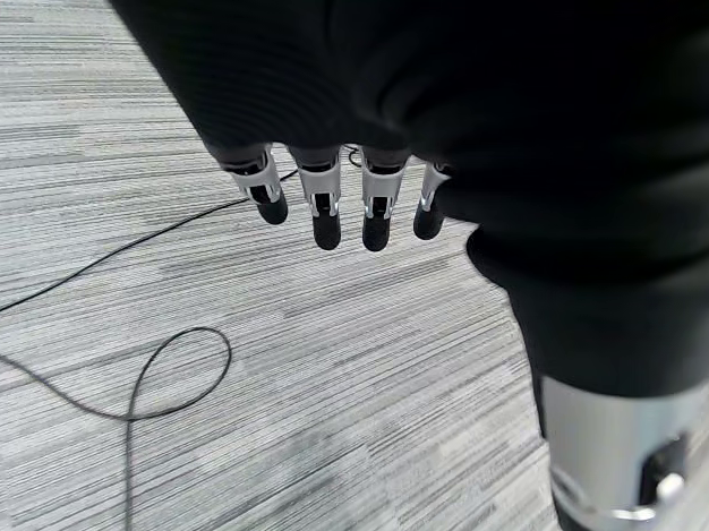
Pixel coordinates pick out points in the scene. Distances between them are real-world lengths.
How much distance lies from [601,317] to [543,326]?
0.012 m

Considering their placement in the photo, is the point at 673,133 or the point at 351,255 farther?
the point at 351,255

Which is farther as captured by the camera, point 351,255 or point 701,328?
point 351,255

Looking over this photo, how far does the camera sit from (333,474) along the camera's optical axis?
1.721ft

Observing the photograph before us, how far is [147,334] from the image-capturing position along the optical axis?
1.785 feet

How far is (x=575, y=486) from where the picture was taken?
0.087 metres

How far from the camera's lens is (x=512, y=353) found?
0.774m

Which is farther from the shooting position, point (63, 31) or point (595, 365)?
point (63, 31)

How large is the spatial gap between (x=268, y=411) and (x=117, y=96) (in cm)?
70.6

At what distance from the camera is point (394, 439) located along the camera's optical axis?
1.909 ft

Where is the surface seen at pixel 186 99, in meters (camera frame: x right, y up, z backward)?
(-0.032, 0.032, -0.070)

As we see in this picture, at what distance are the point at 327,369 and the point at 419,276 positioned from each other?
311 millimetres

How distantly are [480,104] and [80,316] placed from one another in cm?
64.6

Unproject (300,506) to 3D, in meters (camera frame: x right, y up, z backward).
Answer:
(-0.079, -0.353, -0.491)

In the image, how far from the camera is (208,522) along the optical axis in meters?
0.452

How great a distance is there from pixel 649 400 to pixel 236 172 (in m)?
0.124

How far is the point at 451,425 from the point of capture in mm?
630

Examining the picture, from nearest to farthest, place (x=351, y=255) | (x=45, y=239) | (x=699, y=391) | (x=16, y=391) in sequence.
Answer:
(x=699, y=391) < (x=16, y=391) < (x=45, y=239) < (x=351, y=255)

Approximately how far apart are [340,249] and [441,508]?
1.677ft

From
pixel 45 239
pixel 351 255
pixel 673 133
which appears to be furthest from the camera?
pixel 351 255

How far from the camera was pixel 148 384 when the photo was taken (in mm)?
510

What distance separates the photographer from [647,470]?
2.90 inches

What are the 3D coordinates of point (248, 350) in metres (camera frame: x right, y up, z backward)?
(-0.177, -0.143, -0.580)
